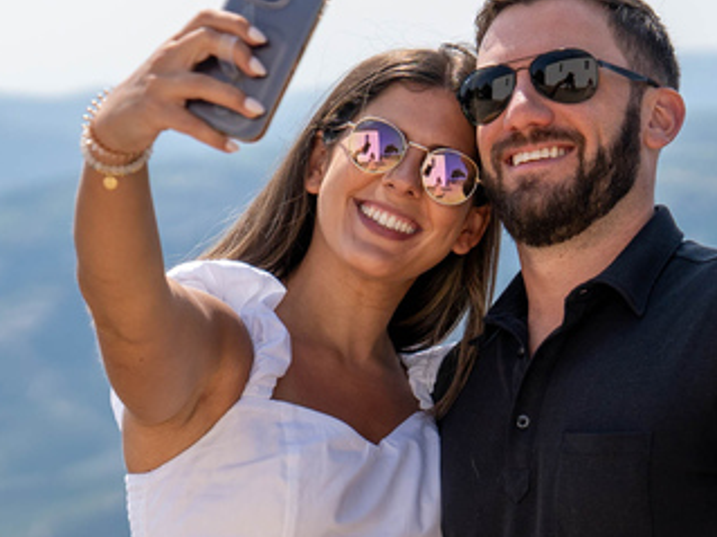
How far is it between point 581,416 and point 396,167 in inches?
31.4

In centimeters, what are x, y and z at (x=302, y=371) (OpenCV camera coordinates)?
(-13, 23, 358)

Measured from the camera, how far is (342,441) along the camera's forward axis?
345cm

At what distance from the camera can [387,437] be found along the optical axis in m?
3.63

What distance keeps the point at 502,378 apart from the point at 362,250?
0.46 metres

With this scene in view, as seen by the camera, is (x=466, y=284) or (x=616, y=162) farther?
(x=466, y=284)

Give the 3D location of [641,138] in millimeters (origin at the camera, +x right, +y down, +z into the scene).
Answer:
(621, -285, 3559)

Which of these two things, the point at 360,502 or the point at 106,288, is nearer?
the point at 106,288

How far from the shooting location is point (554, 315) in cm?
346

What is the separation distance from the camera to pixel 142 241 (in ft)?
9.28

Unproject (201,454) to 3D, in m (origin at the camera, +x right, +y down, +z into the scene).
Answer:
(-0.33, 0.40, 3.33)

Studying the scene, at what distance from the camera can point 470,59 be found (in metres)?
3.86

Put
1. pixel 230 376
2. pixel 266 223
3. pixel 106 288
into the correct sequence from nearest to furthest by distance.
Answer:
pixel 106 288 → pixel 230 376 → pixel 266 223

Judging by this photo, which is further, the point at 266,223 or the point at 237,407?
the point at 266,223

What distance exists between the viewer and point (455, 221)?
3.75 m

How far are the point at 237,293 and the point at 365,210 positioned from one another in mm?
367

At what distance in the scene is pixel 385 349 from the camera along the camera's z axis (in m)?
3.99

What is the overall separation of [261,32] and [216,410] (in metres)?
0.91

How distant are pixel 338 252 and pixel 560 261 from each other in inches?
21.6

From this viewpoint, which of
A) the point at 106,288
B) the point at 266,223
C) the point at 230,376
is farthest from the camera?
the point at 266,223

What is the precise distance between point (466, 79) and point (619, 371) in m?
0.82

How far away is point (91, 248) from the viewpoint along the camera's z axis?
2.82 m

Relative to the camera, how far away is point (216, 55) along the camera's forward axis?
8.98ft
